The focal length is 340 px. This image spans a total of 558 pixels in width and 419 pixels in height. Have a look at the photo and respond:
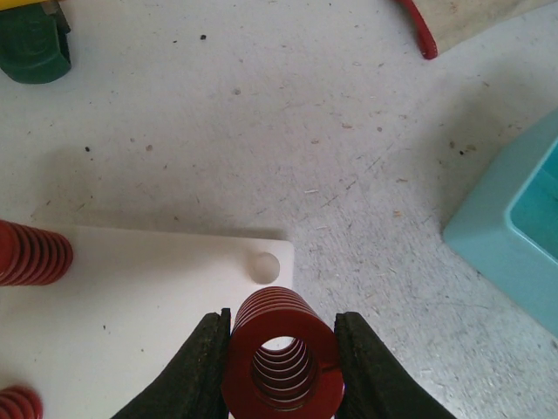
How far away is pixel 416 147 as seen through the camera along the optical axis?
0.24m

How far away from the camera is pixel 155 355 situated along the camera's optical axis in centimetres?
18.7

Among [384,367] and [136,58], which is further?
[136,58]

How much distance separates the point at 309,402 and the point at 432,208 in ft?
0.59

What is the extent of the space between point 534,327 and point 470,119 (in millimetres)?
150

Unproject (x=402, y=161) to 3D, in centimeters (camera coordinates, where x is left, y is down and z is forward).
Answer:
(-8.2, -3.7, 23.7)

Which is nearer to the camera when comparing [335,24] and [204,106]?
[204,106]

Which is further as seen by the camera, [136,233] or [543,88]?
[543,88]

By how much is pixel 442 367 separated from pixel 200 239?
17.0cm

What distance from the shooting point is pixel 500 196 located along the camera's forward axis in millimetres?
176

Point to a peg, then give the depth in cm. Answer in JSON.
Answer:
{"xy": [264, 266], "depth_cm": 20.4}

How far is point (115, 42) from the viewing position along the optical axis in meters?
0.23

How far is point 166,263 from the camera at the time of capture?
0.645ft

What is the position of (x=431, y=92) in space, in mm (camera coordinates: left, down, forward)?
(-109, -90, 251)

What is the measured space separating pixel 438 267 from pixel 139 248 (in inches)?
7.46

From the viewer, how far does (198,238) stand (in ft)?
0.66

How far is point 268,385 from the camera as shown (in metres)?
0.10

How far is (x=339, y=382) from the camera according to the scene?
8.8cm
